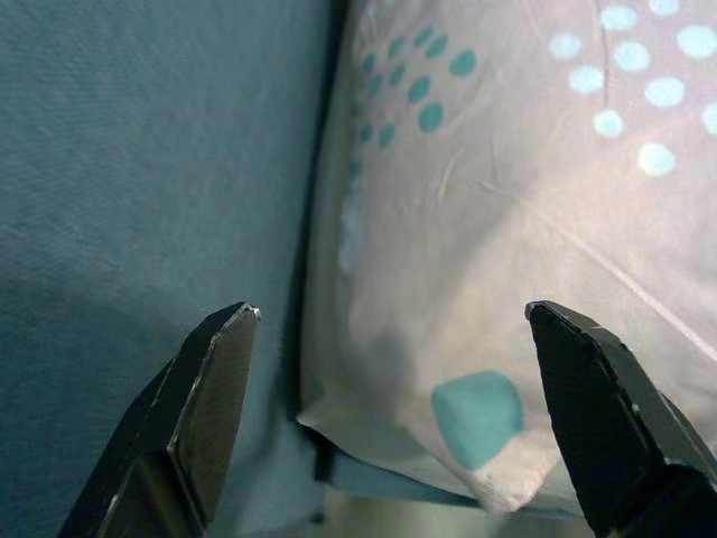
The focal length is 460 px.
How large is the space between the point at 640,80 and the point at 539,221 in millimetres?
70

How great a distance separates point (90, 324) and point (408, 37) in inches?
8.47

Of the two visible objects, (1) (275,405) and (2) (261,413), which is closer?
(2) (261,413)

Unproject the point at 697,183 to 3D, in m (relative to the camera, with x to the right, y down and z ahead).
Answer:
(0.113, -0.030, 0.156)

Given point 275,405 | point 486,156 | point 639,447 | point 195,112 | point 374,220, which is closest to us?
point 639,447

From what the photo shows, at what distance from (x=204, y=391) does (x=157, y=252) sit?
70 mm

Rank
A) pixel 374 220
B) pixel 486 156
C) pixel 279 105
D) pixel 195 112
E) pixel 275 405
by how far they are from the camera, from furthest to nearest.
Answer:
1. pixel 275 405
2. pixel 279 105
3. pixel 374 220
4. pixel 486 156
5. pixel 195 112

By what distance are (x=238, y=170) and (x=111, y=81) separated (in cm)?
8.2

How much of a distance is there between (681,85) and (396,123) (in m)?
0.116

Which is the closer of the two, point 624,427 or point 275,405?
point 624,427

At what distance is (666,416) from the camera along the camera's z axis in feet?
0.236

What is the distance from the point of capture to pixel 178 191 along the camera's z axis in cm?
14.4

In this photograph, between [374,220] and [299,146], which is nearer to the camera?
[374,220]

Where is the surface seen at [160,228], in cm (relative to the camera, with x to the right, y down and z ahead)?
(-6.1, -1.3, 13.6)

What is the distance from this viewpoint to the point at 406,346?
17.3 cm

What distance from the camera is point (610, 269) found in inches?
6.11

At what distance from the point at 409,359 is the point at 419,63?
0.494 feet

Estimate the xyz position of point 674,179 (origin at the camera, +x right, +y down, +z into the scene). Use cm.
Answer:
(10.7, -3.2, 15.7)

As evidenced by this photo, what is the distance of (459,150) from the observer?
0.192m

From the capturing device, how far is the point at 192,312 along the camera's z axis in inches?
6.25

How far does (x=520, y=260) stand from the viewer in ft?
0.532

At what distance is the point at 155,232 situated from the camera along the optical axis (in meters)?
0.133

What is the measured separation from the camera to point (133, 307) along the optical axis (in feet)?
0.412
